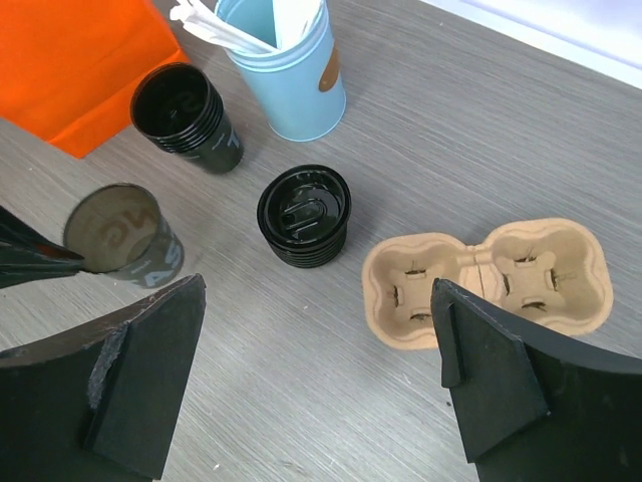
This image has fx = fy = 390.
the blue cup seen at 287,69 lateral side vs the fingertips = left
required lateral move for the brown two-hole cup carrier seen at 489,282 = right
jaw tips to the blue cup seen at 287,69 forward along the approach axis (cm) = 27.6
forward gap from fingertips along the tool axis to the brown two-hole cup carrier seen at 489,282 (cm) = 11.6
